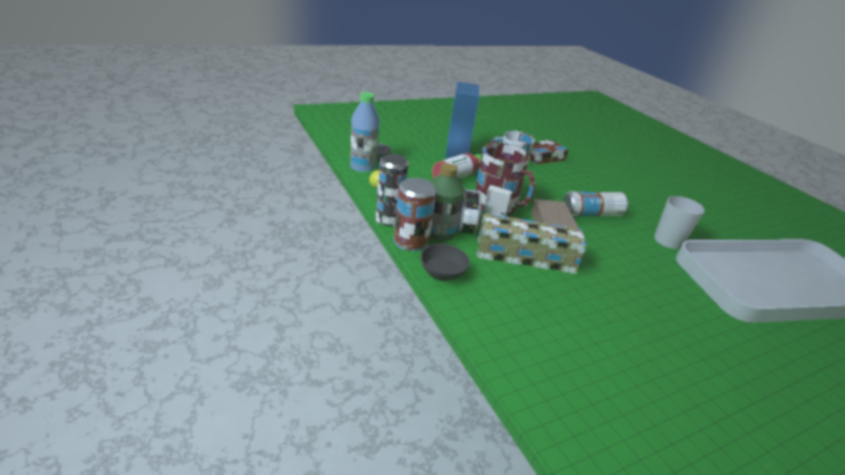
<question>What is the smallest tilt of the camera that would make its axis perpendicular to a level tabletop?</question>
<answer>56°</answer>
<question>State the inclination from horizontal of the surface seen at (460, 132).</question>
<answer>90°</answer>
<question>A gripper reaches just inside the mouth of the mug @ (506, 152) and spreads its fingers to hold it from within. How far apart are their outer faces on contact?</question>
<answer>9 centimeters</answer>
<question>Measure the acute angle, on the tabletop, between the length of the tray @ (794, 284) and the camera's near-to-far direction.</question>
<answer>75°</answer>
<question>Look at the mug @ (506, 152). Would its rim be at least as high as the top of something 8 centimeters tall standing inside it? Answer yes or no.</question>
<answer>yes</answer>
